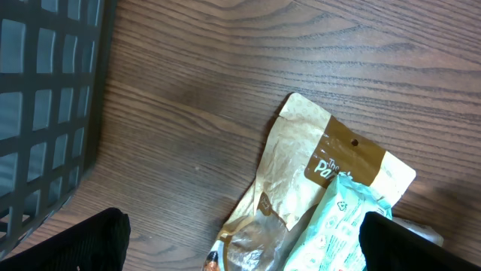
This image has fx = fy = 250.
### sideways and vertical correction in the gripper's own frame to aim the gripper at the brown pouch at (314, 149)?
67 mm to the right, then 36 mm down

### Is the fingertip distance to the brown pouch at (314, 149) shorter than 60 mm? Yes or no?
no

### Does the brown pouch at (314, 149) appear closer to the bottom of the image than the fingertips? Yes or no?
no

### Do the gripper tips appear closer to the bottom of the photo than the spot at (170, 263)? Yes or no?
no

